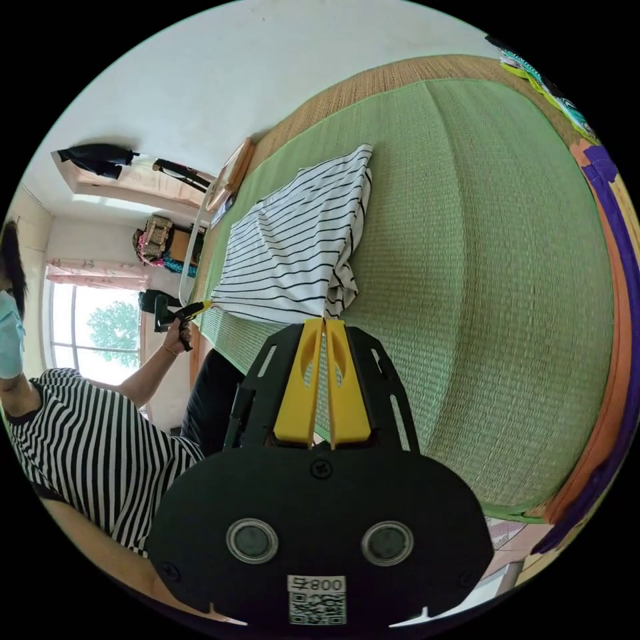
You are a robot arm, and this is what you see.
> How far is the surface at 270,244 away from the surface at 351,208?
22.5 centimetres
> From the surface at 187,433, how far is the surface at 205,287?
71.6 centimetres
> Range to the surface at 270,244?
40.7 centimetres
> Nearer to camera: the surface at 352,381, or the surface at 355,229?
the surface at 352,381
